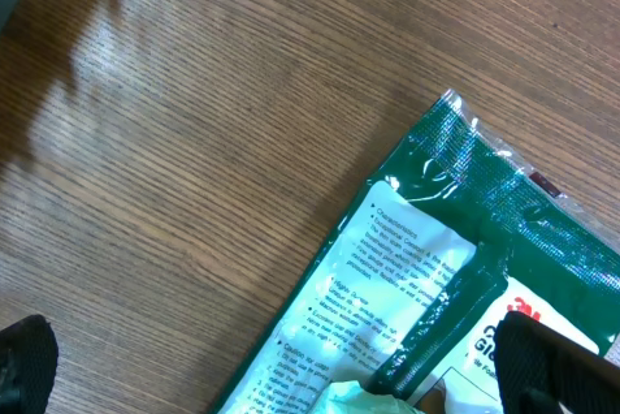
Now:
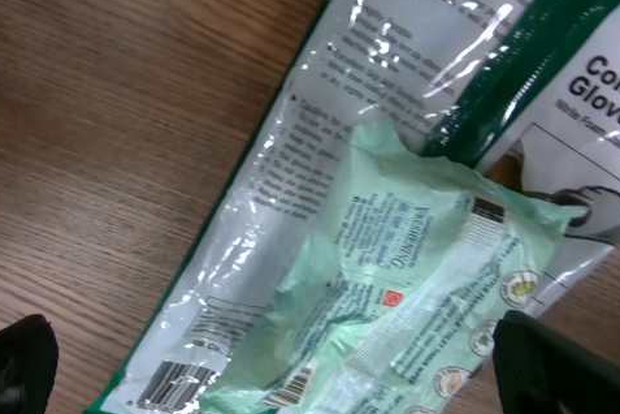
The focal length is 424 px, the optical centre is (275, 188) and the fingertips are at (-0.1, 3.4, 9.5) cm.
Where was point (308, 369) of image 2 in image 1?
out of view
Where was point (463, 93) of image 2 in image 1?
[402, 342]
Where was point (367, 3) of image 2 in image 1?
[337, 279]
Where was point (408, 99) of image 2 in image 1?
[364, 345]
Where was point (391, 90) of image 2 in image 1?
[352, 337]
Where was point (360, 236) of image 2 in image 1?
out of view
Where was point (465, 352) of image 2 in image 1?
out of view
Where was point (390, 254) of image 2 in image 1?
out of view
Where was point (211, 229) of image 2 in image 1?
out of view
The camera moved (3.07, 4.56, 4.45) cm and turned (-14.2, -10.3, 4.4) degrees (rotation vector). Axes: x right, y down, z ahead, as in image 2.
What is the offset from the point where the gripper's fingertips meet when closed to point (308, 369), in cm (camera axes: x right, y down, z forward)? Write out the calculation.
In image 1: out of view, so can't triangulate
Estimated depth ≈ 14.4 cm
Right of the camera = (x - centre x) · depth / focal length = (308 - 275) · 14.4 / 424 = 1.1 cm
Down from the camera = (y - centre y) · depth / focal length = (369 - 188) · 14.4 / 424 = 6.1 cm
Offset = (right, down, depth) - fingertips = (1.1, 6.1, 14.4) - (-0.1, 3.4, 9.5) = (1.2, 2.7, 4.9) cm
Between the fingers? no
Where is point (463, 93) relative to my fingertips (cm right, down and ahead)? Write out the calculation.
In image 1: (402, 342)
Lens distortion: small
With the camera's turn undone = (402, 342) rotated by (14.2, 10.3, -4.4) degrees = (489, 224)
Shift in y = 224 - 93 = 131 px
Pixels from centre = 224 - 188 = 36 px
Depth = (focal length · move down - pixels from centre · move ahead) / shift = (424 · 4.56 - 36 · 4.45) / 131 = (1933.44 - 160.2) / 131 = 1773.24 / 131 = 13.5 cm
Right of the camera = (x - centre x) · depth / focal length = (463 - 275) · 13.5 / 424 = 6.0 cm
Down from the camera = (y - centre y) · depth / focal length = (93 - 188) · 13.5 / 424 = -3.0 cm
Offset = (right, down, depth) - fingertips = (6.0, -3.0, 13.5) - (-0.1, 3.4, 9.5) = (6.1, -6.4, 4.0) cm
Between the fingers? no
